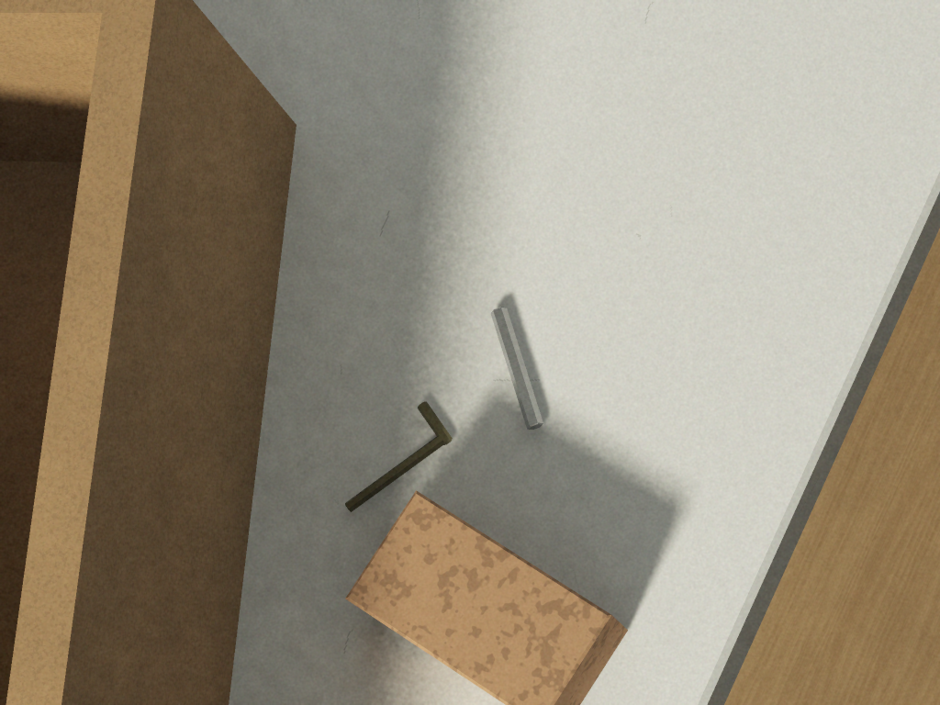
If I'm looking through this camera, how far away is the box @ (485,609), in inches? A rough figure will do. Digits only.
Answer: 26
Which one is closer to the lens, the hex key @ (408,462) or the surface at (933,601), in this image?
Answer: hex key @ (408,462)
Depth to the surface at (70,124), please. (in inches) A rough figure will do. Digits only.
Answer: 28
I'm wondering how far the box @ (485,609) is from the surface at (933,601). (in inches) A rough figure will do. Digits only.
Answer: 36
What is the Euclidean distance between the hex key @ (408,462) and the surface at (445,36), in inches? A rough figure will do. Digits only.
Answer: 5
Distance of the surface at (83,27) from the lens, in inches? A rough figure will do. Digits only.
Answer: 25
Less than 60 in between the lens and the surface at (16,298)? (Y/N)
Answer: Y
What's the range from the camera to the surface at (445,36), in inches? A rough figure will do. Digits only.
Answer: 29
